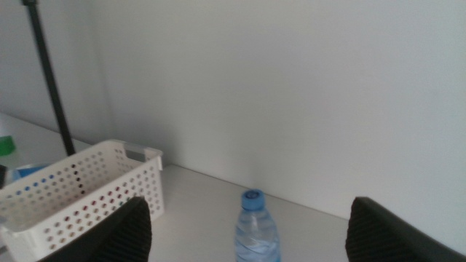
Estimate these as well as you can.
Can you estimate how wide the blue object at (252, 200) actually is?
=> Best guess: 2.9 cm.
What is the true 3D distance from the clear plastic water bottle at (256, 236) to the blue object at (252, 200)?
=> 5.0 cm
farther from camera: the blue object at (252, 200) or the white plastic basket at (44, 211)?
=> It would be the white plastic basket.
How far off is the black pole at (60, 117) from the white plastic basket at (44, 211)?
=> About 19.2 cm, straight-line.
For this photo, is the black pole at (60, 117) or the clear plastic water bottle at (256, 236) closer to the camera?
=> The clear plastic water bottle is closest.
